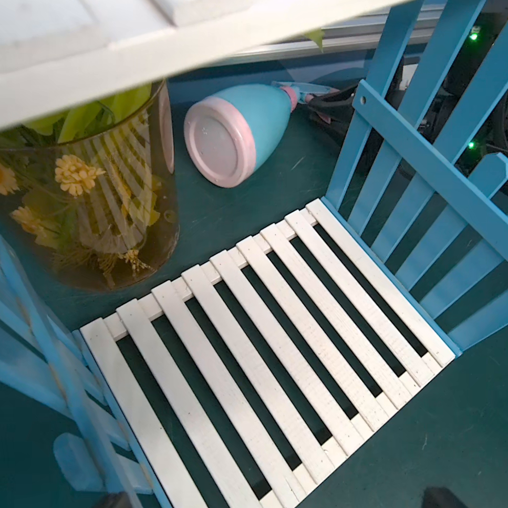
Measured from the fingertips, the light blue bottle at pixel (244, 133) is 0.304 m away.
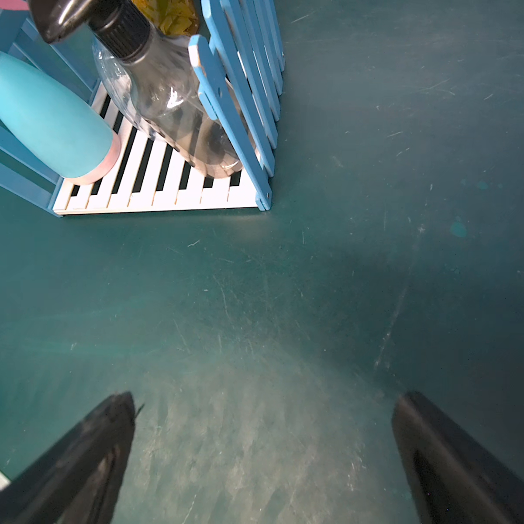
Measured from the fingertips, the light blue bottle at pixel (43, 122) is 0.358 m away.
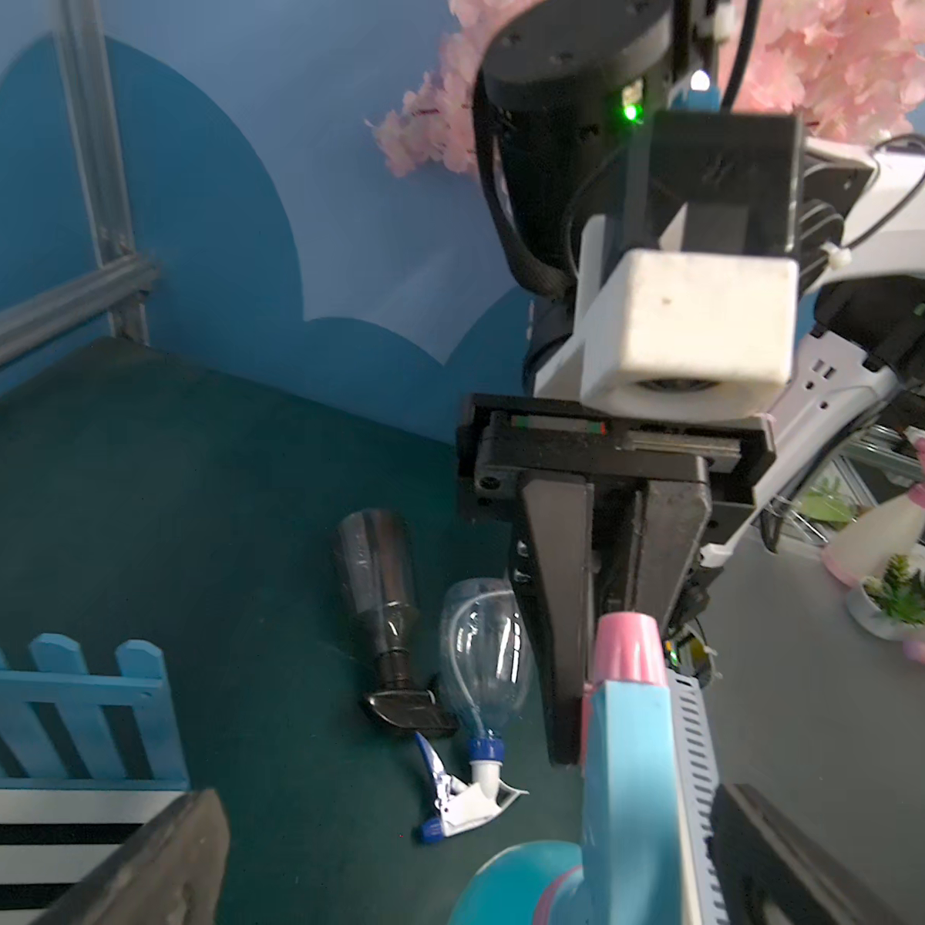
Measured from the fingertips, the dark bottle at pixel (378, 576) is 0.369 m away.
